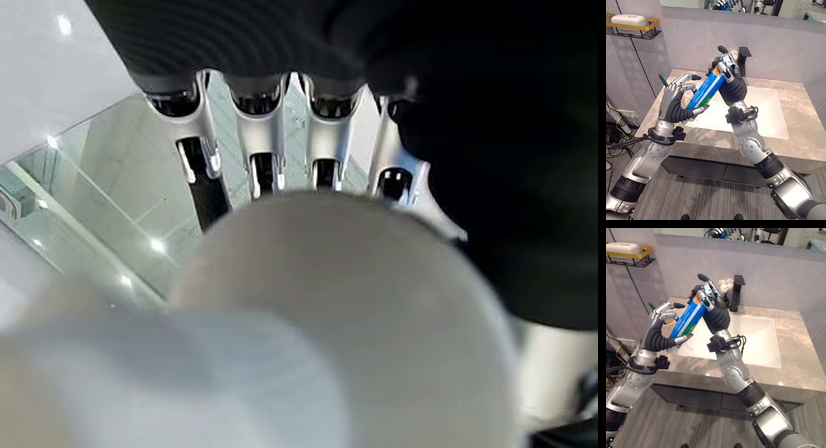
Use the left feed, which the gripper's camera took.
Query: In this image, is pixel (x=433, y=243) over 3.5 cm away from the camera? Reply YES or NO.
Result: YES
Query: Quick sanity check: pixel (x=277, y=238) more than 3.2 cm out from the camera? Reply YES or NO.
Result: YES
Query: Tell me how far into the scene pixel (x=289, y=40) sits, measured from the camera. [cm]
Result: I'd say 7.4 cm.
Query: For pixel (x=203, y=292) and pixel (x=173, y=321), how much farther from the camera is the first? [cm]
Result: 2.3 cm farther.
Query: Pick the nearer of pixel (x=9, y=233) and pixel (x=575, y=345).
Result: Pixel (x=575, y=345), I think.
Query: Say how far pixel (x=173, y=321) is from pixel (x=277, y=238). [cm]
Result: I'd say 2.4 cm.
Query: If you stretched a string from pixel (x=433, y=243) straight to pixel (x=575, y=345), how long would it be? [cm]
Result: 3.7 cm or so.
